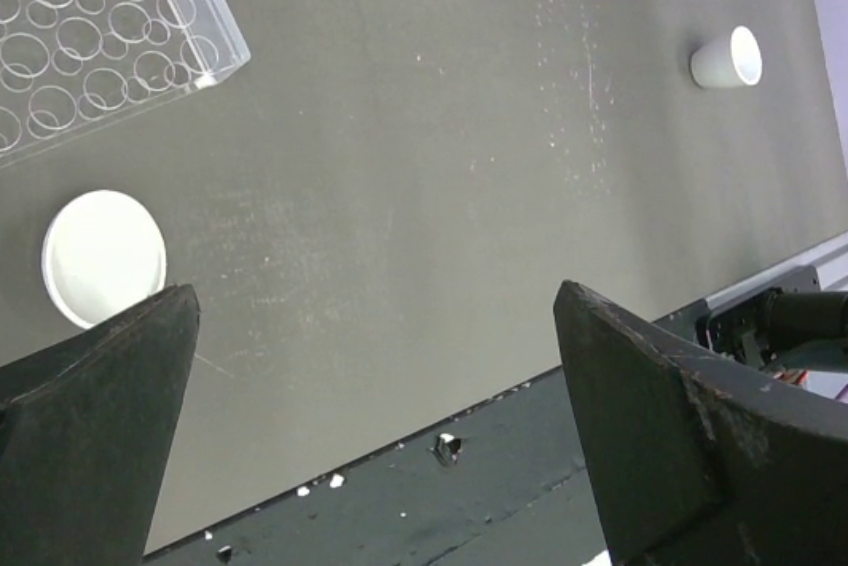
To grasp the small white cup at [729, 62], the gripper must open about 5 centimeters.
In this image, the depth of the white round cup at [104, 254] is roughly 23 centimeters.
